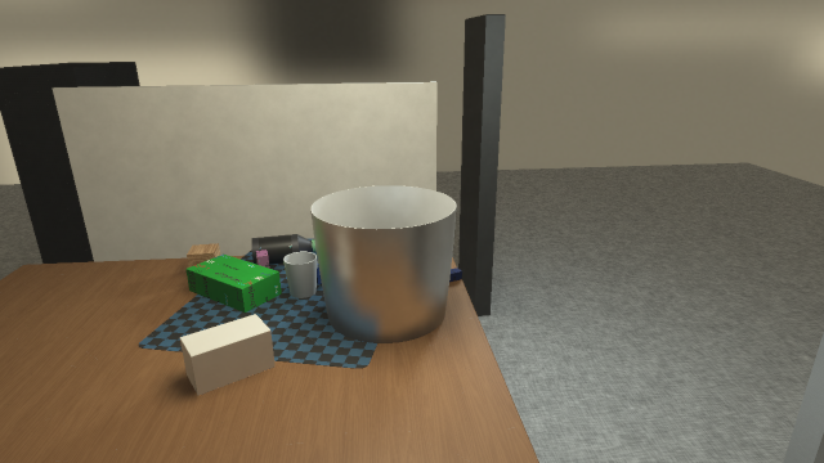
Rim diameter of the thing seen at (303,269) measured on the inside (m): 0.059 meters
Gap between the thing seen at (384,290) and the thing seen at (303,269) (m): 0.041 meters
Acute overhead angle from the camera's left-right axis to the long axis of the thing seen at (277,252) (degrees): 14°
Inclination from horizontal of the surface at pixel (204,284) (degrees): 90°
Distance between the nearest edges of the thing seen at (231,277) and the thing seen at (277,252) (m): 0.048 meters
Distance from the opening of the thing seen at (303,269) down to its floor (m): 0.073 meters
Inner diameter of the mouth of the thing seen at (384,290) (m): 0.246 meters
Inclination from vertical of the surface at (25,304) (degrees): 90°
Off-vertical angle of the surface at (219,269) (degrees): 90°
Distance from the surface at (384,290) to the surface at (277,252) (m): 0.411 meters
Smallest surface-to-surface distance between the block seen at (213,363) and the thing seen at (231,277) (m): 0.135 meters
